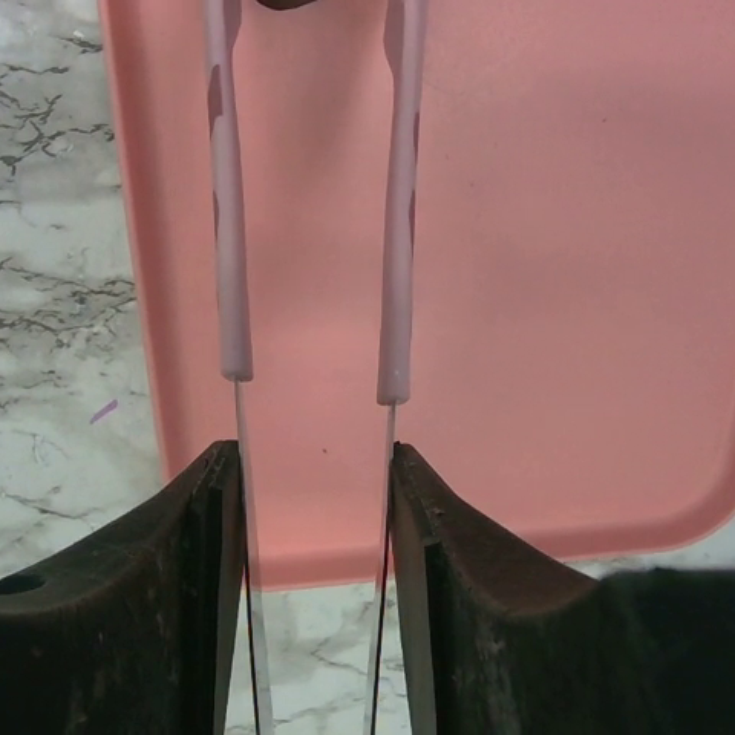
Along the gripper's forward direction, how far do the fingertips have left to the pink tray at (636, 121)?
=> 11.0 cm
What lateral correction lines the TCP up with the pink tray?
=> right: 9.7 cm
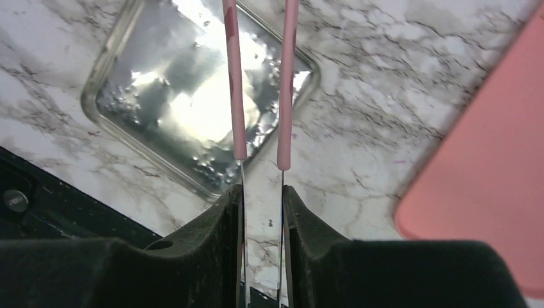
Along the gripper's forward direction, how far do the fingertips have left to the pink tray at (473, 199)?
=> 7.1 cm
What lateral correction lines the TCP up with the pink tray?
=> right: 21.7 cm
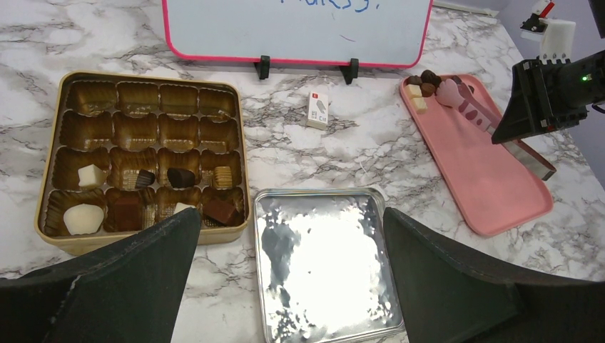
Along the gripper's forward direction, how far do the fingertips have left to the gold tin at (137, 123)?
=> 18.0 cm
What lateral correction lines the TCP up with the gold tin?
=> left: 17.6 cm
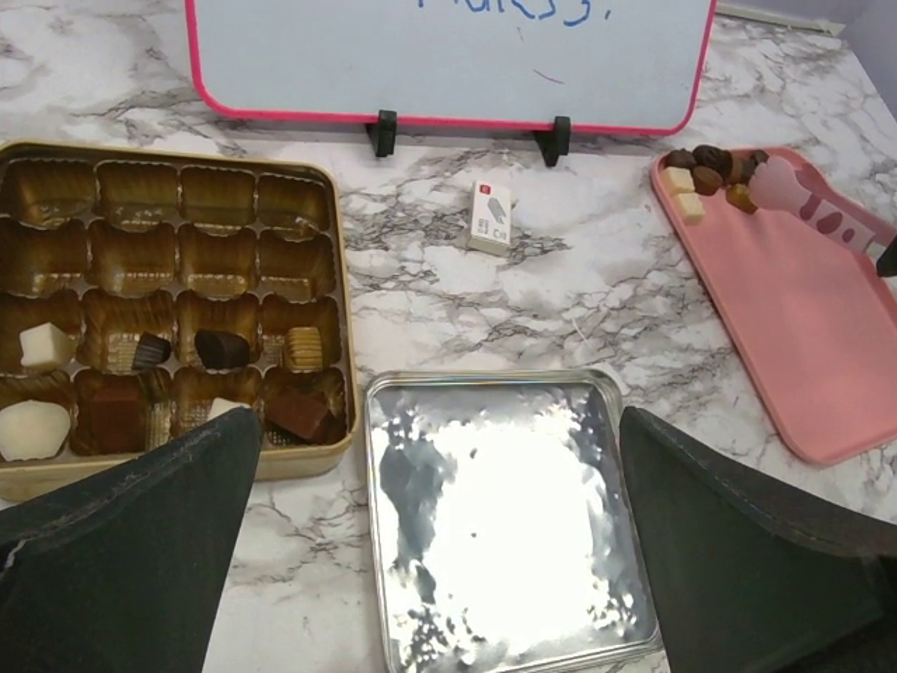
Along the gripper's forward direction, how far do the fingertips have left to the gold tin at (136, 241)?
=> 18.0 cm
What lateral correction lines the TCP up with the gold tin?
=> left: 17.5 cm
